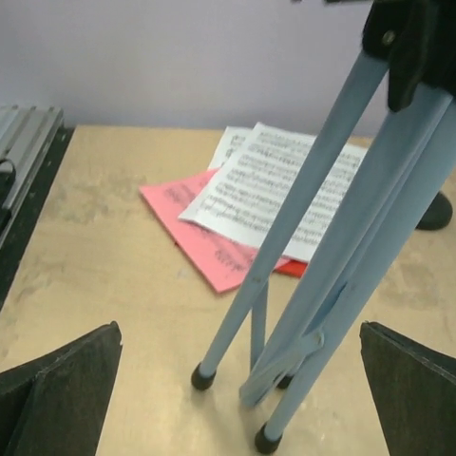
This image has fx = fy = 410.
Please say distance from gripper finger tip until the black clamp located at (x=447, y=42).

12.3 cm

